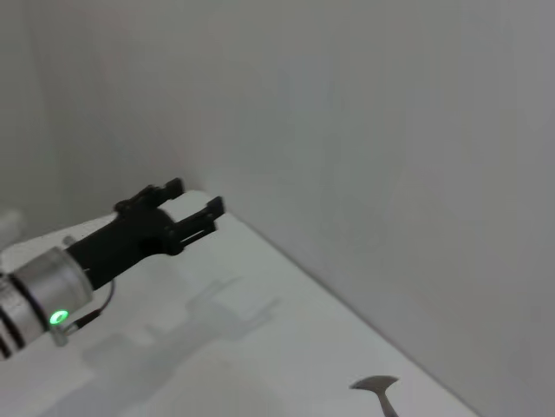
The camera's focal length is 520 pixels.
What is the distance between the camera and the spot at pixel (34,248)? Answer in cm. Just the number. 73.2
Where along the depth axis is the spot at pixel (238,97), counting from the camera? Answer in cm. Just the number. 69.9
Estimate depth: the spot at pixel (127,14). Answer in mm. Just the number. 858
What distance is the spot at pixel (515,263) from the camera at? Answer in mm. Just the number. 442
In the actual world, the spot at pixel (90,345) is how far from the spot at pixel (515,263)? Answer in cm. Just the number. 44.5
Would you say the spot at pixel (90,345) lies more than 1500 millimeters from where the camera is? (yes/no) no
